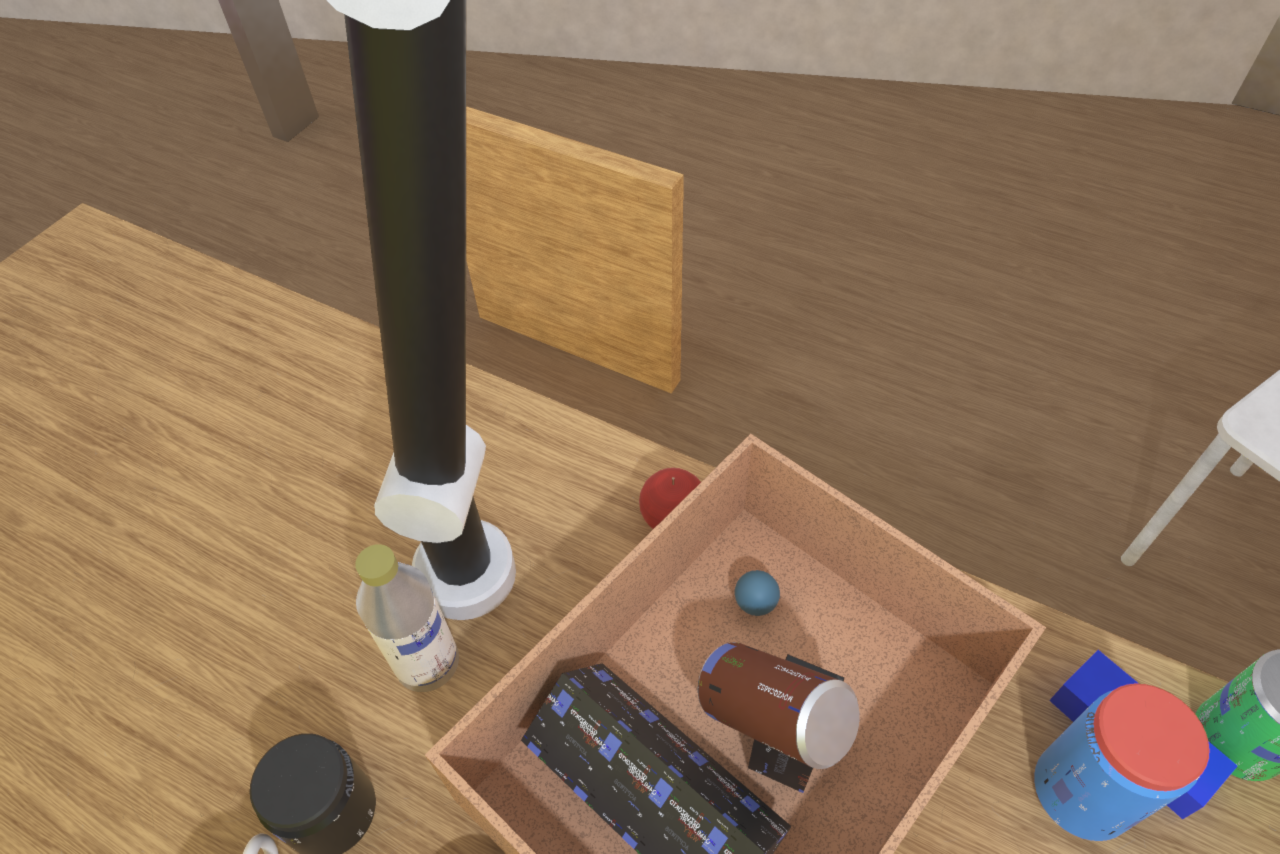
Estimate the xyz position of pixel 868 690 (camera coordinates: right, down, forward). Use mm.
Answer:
(207, 239, 832)

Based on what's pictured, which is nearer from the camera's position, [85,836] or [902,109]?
[85,836]

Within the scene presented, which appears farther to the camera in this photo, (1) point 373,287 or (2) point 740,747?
(1) point 373,287

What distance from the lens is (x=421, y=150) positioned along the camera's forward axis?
1.557ft

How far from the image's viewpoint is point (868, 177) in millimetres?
2696

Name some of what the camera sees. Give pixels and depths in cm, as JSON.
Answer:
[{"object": "bottle", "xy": [405, 620], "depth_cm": 73.9}, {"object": "jar", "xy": [1121, 762], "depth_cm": 64.9}]

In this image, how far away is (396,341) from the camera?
597mm

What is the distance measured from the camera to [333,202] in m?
2.688

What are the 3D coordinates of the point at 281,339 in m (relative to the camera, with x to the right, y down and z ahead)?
(-0.438, -0.107, 1.121)

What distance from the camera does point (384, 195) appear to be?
0.500 m

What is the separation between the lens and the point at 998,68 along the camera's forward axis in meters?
2.904

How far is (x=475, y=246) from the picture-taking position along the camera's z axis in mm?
2166

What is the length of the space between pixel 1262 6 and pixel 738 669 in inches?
114.69

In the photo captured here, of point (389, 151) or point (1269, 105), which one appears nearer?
point (389, 151)

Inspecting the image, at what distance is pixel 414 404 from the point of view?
648 mm

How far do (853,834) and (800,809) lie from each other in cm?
4.6

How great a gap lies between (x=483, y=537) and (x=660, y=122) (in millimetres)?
2303

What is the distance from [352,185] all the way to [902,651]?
2.370 meters
